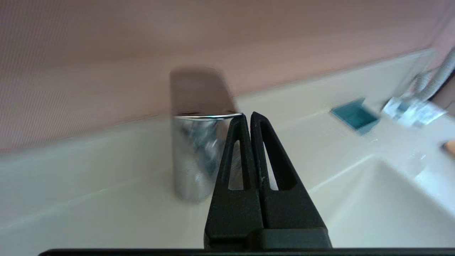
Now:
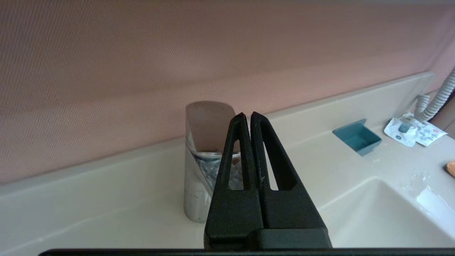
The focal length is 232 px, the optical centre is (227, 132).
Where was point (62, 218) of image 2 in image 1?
[44, 199]
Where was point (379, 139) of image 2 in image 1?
[377, 118]
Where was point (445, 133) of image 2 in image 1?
[445, 112]
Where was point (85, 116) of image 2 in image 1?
[61, 87]
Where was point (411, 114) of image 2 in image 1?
[411, 93]
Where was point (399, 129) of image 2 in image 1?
[399, 108]
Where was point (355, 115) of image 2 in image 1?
[353, 93]
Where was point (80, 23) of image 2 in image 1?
out of view
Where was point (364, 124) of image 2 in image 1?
[362, 103]
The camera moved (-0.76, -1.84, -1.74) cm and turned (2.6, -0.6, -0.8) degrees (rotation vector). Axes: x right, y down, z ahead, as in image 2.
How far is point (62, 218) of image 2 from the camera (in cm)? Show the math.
In image 1: (44, 199)
Lens distortion: small
Without the rotation = (44, 199) rotated by (-2.6, 0.6, 0.8) degrees = (44, 207)
Parallax in x = 44 - 62 = -18 px
Pixels from centre = 44 - 227 = -183 px
Depth = (focal length * move right - pixels from centre * move ahead) / parallax = (232 * (-0.76) - (-183) * (-1.74)) / (-18) = (-176.32 - 318.42) / (-18) = -494.74 / (-18) = 27.5 cm
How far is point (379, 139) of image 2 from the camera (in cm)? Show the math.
In image 1: (377, 118)
Lens distortion: small
Without the rotation = (377, 118) rotated by (-2.6, 0.6, 0.8) degrees = (380, 131)
Parallax in y = 131 - 139 = -8 px, too small to triangulate
Depth ~ 47.9 cm
